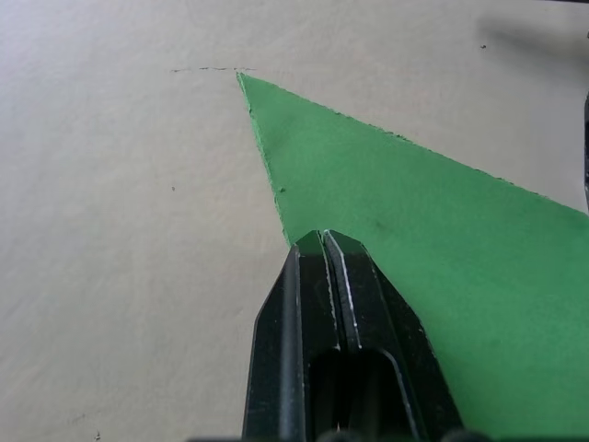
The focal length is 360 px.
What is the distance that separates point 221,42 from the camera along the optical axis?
0.14 metres

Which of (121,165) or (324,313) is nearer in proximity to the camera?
(324,313)

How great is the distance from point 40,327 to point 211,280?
4.6 cm

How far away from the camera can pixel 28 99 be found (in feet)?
0.44

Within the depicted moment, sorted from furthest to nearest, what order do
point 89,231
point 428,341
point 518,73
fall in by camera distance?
1. point 518,73
2. point 89,231
3. point 428,341

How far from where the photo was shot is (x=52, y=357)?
0.299 feet

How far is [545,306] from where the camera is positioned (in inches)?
3.83

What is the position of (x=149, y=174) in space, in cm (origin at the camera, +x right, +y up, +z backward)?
(-4.7, 1.5, -11.7)

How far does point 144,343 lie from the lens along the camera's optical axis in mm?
92

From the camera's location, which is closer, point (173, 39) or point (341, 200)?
point (341, 200)

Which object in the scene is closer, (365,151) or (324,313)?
(324,313)

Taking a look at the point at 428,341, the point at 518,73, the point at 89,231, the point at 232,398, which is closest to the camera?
the point at 428,341

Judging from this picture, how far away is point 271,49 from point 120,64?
6.0cm

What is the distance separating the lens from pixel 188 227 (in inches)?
4.22

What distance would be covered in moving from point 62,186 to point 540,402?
5.85 inches

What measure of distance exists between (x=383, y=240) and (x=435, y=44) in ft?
0.29

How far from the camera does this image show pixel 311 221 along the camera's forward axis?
0.353 feet

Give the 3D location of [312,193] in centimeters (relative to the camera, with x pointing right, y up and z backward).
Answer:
(0.5, 0.8, -11.2)

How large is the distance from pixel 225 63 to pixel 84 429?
0.12 meters

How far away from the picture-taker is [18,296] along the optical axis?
0.322 feet

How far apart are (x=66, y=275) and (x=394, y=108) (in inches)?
4.63

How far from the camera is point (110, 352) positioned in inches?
3.60

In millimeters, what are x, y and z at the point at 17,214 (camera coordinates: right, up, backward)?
(-86, 2, -111)
